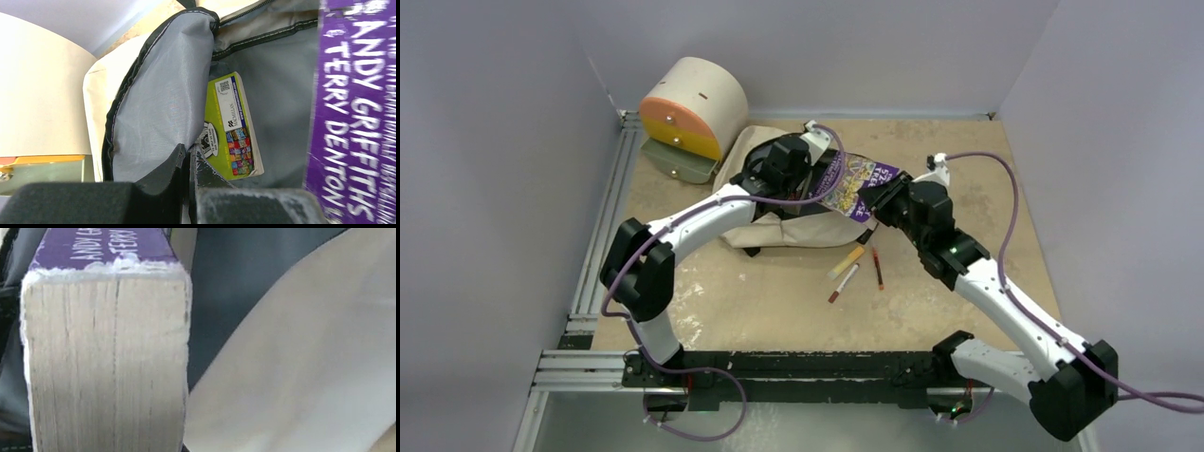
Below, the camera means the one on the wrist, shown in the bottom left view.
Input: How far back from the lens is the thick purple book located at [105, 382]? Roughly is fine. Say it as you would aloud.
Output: Six centimetres.
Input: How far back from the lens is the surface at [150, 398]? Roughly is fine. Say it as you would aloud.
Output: Seven centimetres.
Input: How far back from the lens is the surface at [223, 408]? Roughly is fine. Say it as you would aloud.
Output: Twenty-six centimetres.
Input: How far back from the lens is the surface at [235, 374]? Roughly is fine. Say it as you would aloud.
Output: Twenty-six centimetres.
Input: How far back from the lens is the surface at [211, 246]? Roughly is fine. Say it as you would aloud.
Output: Thirty-nine centimetres.
